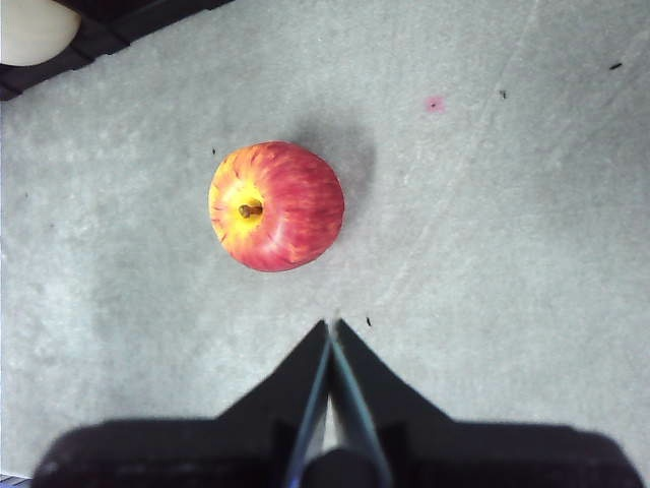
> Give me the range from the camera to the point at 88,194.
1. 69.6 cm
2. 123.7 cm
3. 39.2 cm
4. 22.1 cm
3
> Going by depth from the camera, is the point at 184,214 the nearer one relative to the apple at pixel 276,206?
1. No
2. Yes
1
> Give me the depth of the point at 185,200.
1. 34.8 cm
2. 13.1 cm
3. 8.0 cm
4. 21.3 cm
1
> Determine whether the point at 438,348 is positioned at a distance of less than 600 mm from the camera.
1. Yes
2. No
1
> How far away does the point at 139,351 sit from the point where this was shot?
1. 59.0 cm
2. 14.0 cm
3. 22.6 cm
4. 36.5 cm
4
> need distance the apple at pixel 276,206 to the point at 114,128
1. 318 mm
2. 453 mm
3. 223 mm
3
